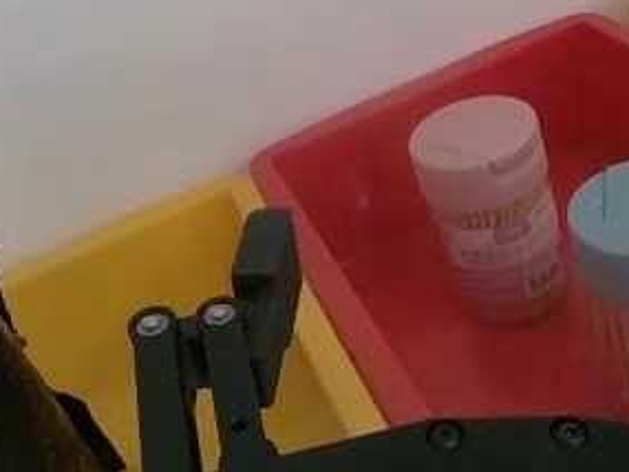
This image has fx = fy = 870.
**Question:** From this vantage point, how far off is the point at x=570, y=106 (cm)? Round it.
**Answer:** Estimated at 45 cm.

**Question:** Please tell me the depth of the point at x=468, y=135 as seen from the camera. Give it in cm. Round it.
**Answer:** Roughly 35 cm.

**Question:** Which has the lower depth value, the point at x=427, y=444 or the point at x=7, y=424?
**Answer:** Closer: the point at x=427, y=444

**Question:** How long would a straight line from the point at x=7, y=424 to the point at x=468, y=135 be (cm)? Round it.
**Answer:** I'd say 21 cm.

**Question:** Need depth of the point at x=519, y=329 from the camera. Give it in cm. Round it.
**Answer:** Its depth is about 37 cm.

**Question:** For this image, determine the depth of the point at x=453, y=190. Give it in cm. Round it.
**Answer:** I'd say 34 cm.

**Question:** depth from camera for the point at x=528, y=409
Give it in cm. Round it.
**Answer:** Roughly 34 cm.

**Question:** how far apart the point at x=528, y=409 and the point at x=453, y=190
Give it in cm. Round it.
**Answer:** It's about 9 cm.

